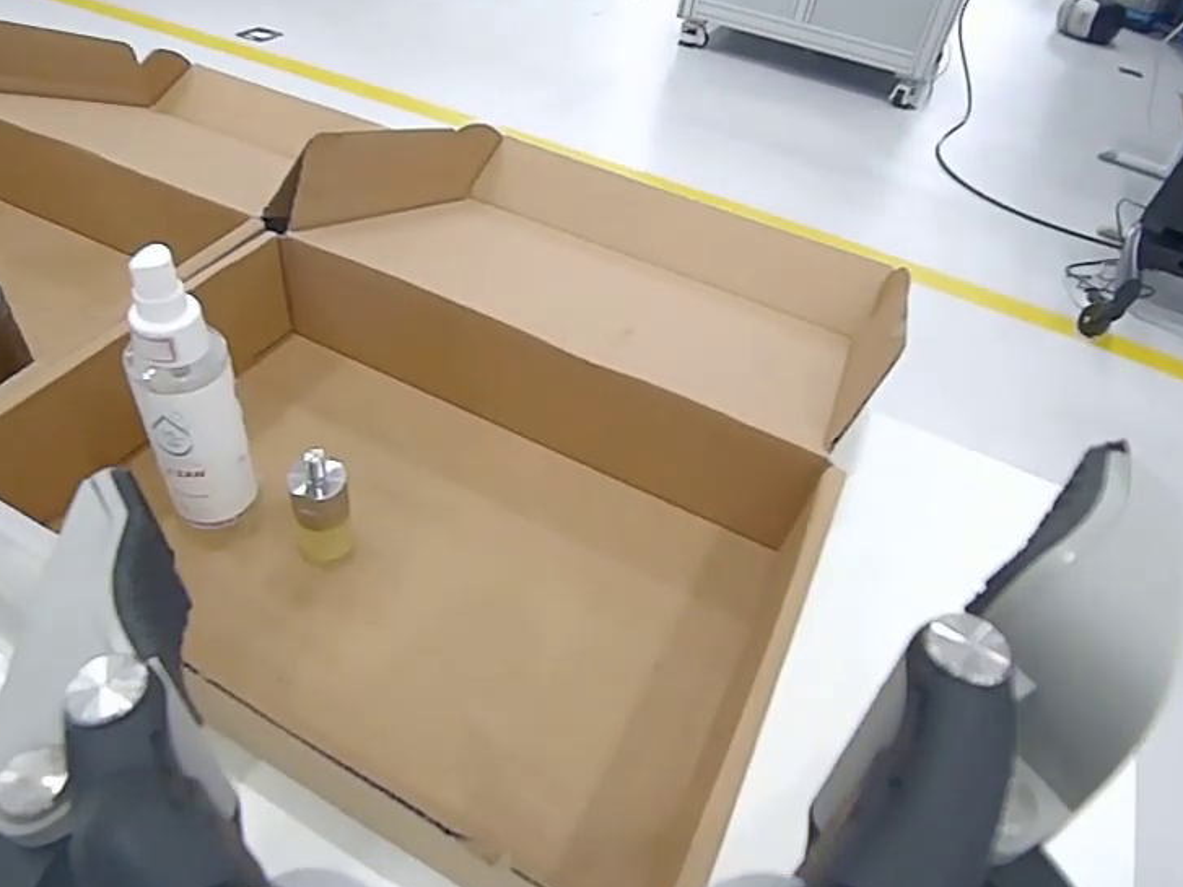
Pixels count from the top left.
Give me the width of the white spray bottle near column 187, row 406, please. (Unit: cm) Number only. 3.9
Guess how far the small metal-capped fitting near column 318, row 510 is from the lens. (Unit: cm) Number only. 33.5
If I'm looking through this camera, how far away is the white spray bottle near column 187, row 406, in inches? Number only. 12.3
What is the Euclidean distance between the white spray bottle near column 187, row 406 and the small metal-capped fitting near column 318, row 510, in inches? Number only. 2.7
